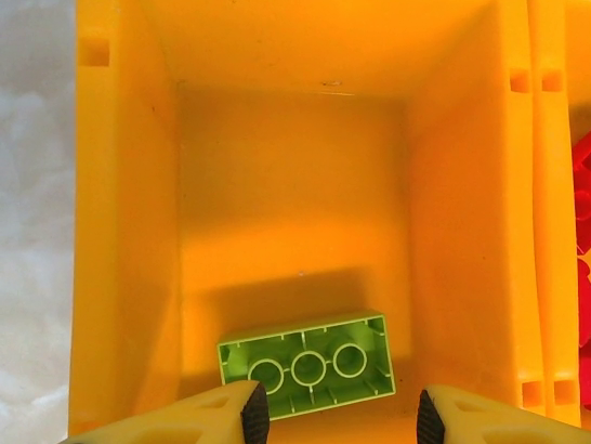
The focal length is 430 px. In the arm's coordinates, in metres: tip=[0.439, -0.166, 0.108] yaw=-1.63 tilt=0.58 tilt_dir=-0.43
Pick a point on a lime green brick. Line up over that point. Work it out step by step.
Lime green brick: pixel (309, 364)
Going straight down, the gripper lands at: (300, 353)
Gap right in the picture ≈ 0.004 m
Gap up in the picture ≈ -0.004 m
Picture right, in the arm's axes = (cos(yaw), sin(yaw)) = (cos(-1.63), sin(-1.63)) = (-0.059, -0.998)
Picture up, in the arm's axes = (-sin(yaw), cos(yaw)) = (0.998, -0.059)
Move = gap right * picture right + gap up * picture up = 0.004 * (-0.059, -0.998) + (-0.004) * (0.998, -0.059) = (-0.004, -0.004) m
Target = tip + move = (0.439, -0.166) + (-0.004, -0.004) = (0.435, -0.170) m
Distance to move = sqrt((-0.004)^2 + (-0.004)^2) = 0.006 m
Already lined up (within 0.02 m)? 0.006 < 0.02, so yes
